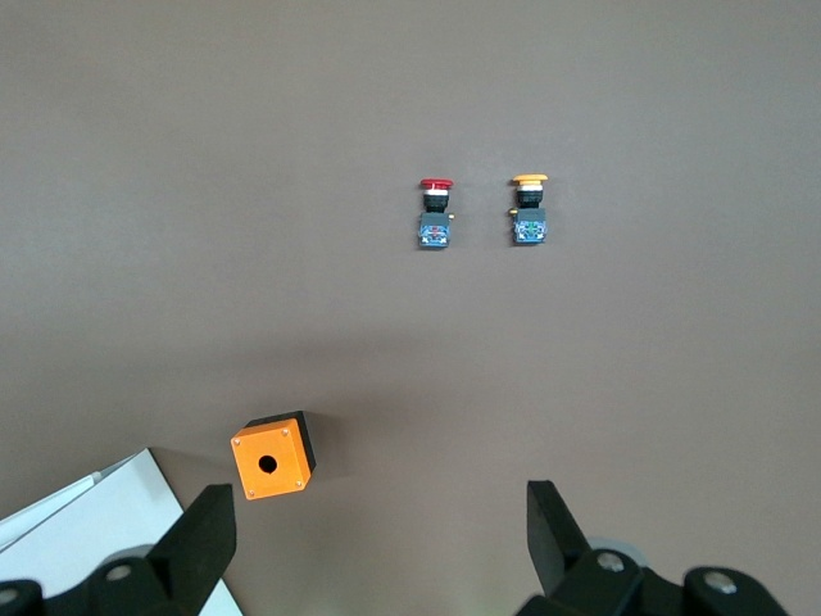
1. Give me the depth of the orange box at pixel (272, 448). Tell me briefly.
The camera is separated from the orange box at pixel (272, 448) by 0.571 meters.
2. Does the orange box at pixel (272, 448) lie left or right of the jaws? Tell me briefly.
To reach the orange box at pixel (272, 448), the hand has to go left.
